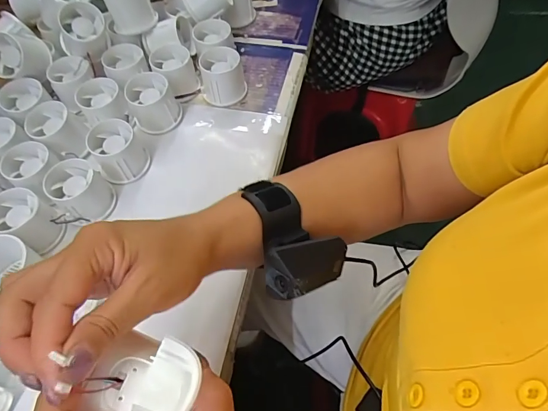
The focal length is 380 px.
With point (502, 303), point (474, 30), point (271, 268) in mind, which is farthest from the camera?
point (474, 30)

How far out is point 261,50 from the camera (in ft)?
1.795

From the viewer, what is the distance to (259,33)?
564 millimetres

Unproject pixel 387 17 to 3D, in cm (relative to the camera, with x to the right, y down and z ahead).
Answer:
(21.5, -35.7, 73.0)

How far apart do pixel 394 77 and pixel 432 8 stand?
5.68 inches

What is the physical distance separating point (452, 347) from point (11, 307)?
0.232m

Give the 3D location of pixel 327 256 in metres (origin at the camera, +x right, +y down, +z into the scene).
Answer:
(0.039, 0.037, 0.281)

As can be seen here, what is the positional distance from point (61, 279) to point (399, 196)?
0.861 ft

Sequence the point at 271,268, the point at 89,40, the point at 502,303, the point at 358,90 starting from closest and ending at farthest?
the point at 502,303 < the point at 271,268 < the point at 89,40 < the point at 358,90

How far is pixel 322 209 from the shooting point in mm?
300

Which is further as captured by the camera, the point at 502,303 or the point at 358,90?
the point at 358,90

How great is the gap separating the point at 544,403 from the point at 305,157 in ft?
3.131

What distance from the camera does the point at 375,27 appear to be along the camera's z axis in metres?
0.745

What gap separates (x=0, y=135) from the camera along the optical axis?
1.420ft

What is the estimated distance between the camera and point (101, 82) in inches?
17.89

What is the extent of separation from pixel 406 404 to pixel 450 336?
1.92 inches

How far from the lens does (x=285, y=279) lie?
24.2 centimetres

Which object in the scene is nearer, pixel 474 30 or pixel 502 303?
pixel 502 303

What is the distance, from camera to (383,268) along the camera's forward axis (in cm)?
52.2

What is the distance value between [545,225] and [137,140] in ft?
1.345

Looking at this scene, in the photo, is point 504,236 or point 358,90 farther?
point 358,90

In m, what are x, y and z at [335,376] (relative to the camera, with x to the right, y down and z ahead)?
(0.083, 0.231, 0.521)

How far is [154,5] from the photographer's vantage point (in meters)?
0.511
